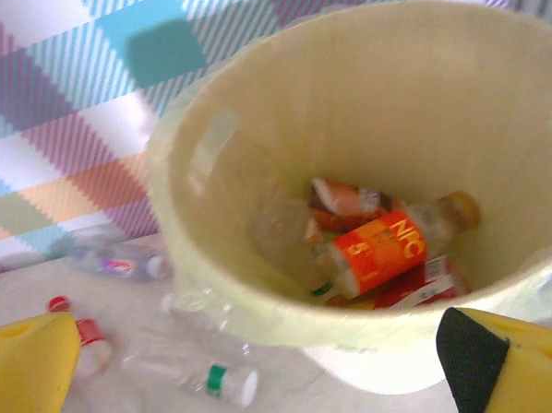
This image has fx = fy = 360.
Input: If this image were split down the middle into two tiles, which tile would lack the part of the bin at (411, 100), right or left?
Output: left
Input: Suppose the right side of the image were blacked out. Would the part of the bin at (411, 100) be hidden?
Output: yes
